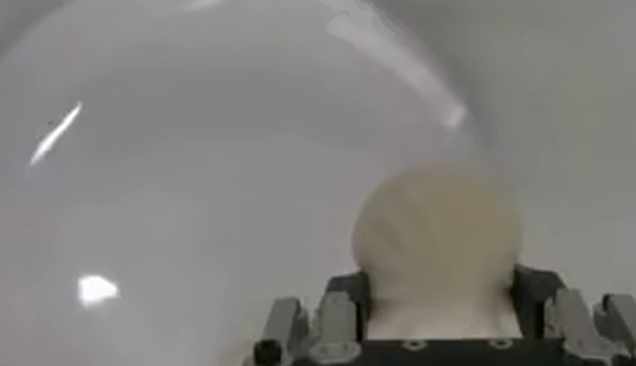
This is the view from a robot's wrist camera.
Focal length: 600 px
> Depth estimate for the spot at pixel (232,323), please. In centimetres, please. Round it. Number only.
39
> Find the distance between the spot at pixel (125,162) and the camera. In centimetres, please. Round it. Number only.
37
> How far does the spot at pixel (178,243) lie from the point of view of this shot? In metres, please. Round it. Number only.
0.38
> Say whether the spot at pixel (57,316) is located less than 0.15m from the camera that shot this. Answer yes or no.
no
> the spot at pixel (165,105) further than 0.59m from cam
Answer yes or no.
no
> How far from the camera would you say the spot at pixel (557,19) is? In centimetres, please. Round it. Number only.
41
